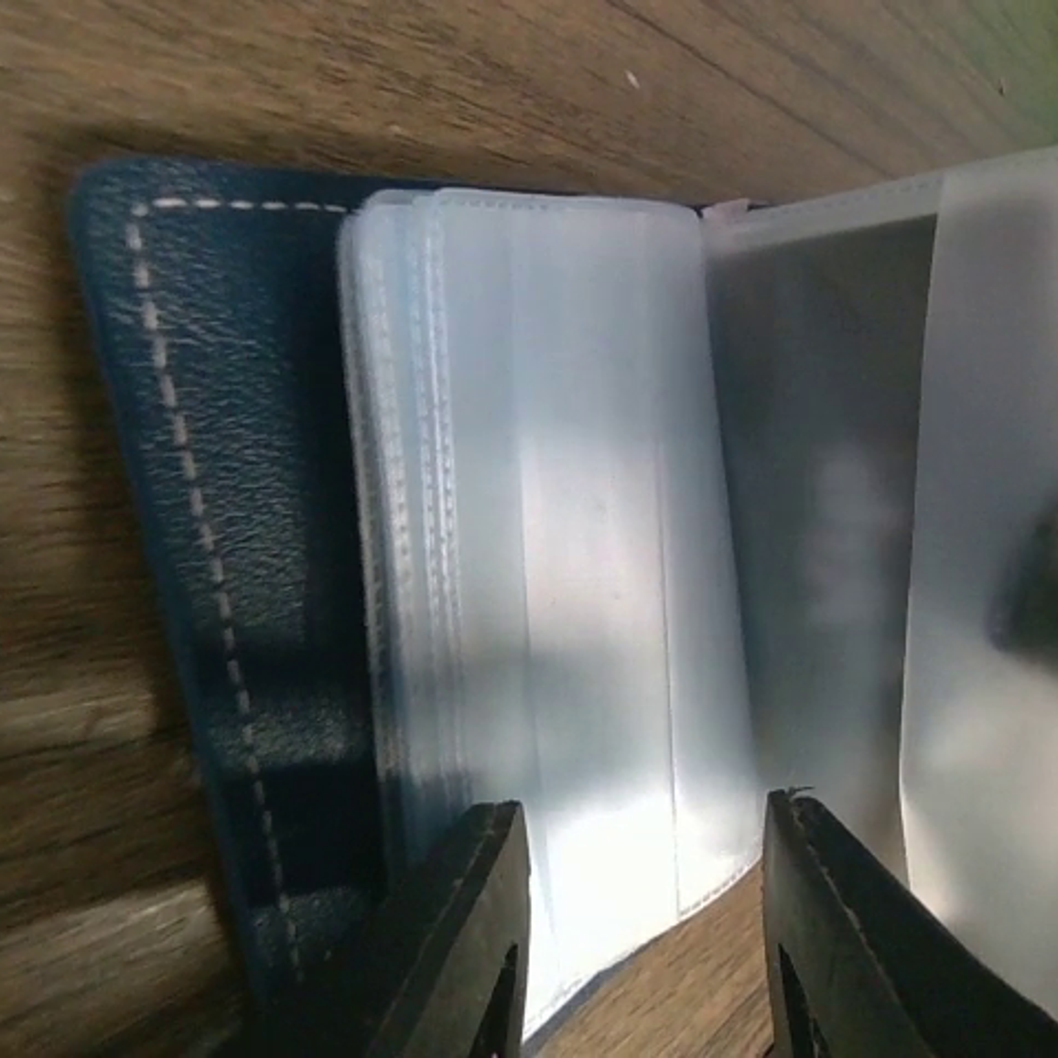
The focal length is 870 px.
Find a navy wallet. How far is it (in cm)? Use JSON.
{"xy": [203, 254], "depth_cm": 7.0}
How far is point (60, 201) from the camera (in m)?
0.066
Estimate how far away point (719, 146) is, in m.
0.140
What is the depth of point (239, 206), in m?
0.072
